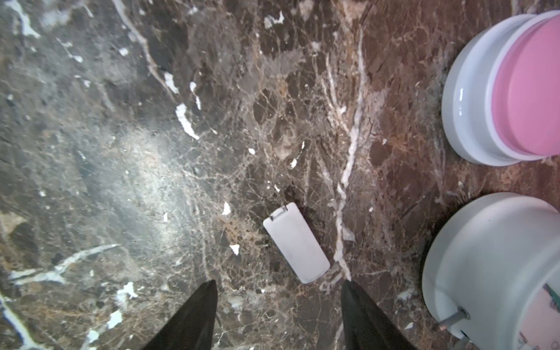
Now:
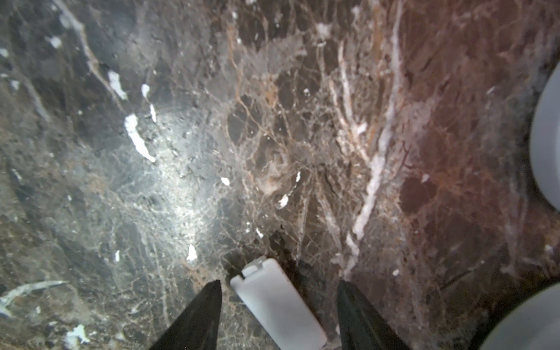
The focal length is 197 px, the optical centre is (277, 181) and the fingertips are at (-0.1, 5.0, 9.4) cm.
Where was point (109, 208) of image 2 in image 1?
[160, 178]
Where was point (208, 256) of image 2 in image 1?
[239, 210]
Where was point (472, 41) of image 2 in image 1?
[404, 54]
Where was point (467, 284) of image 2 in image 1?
[416, 213]
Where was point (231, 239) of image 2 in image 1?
[256, 195]
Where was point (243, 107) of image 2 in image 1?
[264, 97]
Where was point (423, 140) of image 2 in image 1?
[381, 116]
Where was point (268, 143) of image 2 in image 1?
[281, 122]
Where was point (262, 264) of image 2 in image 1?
[286, 207]
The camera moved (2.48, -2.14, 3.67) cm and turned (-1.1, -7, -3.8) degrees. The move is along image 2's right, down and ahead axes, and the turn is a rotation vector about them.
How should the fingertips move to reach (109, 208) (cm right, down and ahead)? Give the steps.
In image 1: (160, 178)
Lens distortion: small
Corrected for the turn = (160, 178) rotated by (1.1, 7, 3.8) degrees = (191, 168)
Shift in x = 191 − 109 = 82 px
Pixels from centre = 191 − 277 = -86 px
Depth = (focal length × move right − pixels from centre × move ahead) ÷ shift = (197 × 2.48 − (-86) × 3.67) ÷ 82 = (488.56 − (-315.62)) ÷ 82 = 804.18 ÷ 82 = 9.8 cm
Right of the camera = (x − centre x) × depth ÷ focal length = (109 − 277) × 9.8 ÷ 197 = -8.4 cm
Down from the camera = (y − centre y) × depth ÷ focal length = (208 − 181) × 9.8 ÷ 197 = 1.3 cm
Offset = (right, down, depth) − fingertips = (-8.4, 1.3, 9.8) − (-0.1, 5.0, 9.4) = (-8.3, -3.7, 0.4) cm
If I closed now, would that point be between the fingertips? no
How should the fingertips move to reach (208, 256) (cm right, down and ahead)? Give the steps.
In image 1: (239, 210)
Lens distortion: small
Corrected for the turn = (239, 210) rotated by (1.1, 7, 3.8) degrees = (262, 204)
Shift in x = 262 − 208 = 54 px
Pixels from centre = 262 − 277 = -15 px
Depth = (focal length × move right − pixels from centre × move ahead) ÷ shift = (197 × 2.48 − (-15) × 3.67) ÷ 54 = (488.56 − (-55.05)) ÷ 54 = 543.61 ÷ 54 = 10.1 cm
Right of the camera ≈ -3.6 cm
Down from the camera ≈ 3.6 cm
Offset = (right, down, depth) − fingertips = (-3.6, 3.6, 10.1) − (-0.1, 5.0, 9.4) = (-3.5, -1.4, 0.7) cm
If I closed now, would that point be between the fingertips? maybe
